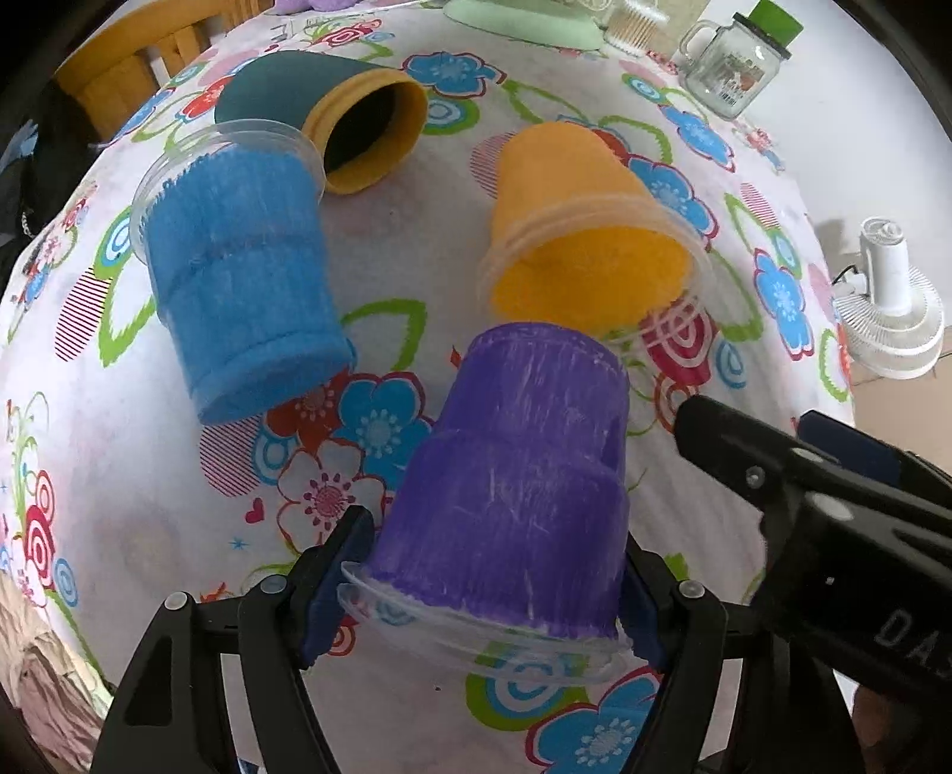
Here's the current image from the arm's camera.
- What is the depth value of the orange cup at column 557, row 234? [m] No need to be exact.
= 0.08
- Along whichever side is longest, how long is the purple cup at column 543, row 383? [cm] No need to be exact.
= 4
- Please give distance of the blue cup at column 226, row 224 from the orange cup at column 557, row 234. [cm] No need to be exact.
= 8
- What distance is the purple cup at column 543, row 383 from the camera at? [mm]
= 82
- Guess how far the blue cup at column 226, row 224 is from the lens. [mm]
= 66
